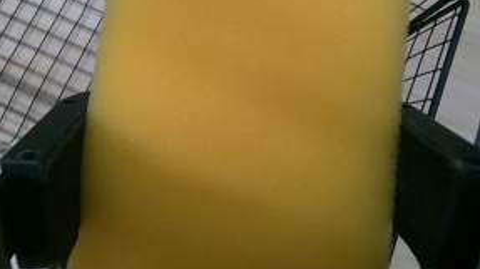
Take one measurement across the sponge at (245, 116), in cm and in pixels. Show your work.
Physical size ~ 6.8 cm
Edge pixels: (89, 105), (398, 127)
Size in the image = sqrt((398 - 89)**2 + (127 - 105)**2) = 310 px
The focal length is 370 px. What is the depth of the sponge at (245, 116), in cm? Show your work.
Distance = focal length * physical size / size in the image = 370 * 6.8 / 310 = 8.1 cm
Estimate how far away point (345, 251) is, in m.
0.076
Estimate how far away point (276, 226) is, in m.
0.077
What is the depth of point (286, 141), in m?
0.078
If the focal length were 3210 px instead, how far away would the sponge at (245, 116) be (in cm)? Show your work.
Distance = focal length * physical size / size in the image = 3210 * 6.8 / 310 = 70.4 cm
